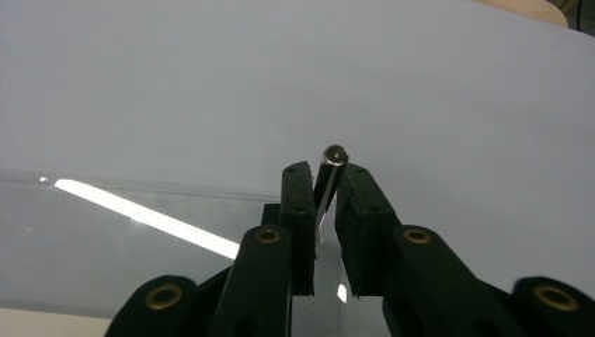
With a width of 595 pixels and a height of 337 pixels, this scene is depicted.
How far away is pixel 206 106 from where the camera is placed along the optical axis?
155 mm

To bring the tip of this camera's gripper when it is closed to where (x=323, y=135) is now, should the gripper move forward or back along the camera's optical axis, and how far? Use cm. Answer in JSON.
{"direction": "forward", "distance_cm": 3.8}

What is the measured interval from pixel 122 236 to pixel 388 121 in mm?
133

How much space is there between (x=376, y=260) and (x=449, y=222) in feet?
0.250

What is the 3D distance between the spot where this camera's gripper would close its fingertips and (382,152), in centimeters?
5.1

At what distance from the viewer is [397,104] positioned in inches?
6.36

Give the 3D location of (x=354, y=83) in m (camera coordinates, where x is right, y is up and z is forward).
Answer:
(0.031, 0.046, 0.166)

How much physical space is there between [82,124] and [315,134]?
113 millimetres

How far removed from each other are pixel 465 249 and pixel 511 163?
0.054m

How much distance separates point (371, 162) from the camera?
0.146m

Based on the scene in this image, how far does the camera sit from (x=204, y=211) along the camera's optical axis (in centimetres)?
13.1

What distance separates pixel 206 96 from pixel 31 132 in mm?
83

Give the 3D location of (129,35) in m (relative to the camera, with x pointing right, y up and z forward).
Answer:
(-0.095, 0.075, 0.172)

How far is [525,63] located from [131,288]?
0.774 ft

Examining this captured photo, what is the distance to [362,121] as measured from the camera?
156mm

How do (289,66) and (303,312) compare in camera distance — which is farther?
(289,66)

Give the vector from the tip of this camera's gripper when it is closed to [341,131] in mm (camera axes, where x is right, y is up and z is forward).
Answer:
(13, 25, 40)

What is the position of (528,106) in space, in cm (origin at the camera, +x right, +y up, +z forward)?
(12.7, 3.4, 16.6)

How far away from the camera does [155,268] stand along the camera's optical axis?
120 millimetres

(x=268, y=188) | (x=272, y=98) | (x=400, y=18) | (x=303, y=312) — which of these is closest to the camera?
(x=303, y=312)

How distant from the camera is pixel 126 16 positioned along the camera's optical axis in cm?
17.9

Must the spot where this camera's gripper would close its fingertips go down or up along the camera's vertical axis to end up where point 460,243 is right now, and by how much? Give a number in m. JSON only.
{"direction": "down", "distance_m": 0.026}

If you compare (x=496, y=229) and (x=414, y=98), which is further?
(x=414, y=98)

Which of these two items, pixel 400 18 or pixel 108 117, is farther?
pixel 400 18

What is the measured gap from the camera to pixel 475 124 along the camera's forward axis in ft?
0.522

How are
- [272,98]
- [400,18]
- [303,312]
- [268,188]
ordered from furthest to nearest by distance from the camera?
1. [400,18]
2. [272,98]
3. [268,188]
4. [303,312]

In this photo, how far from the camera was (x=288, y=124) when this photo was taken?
0.500 ft
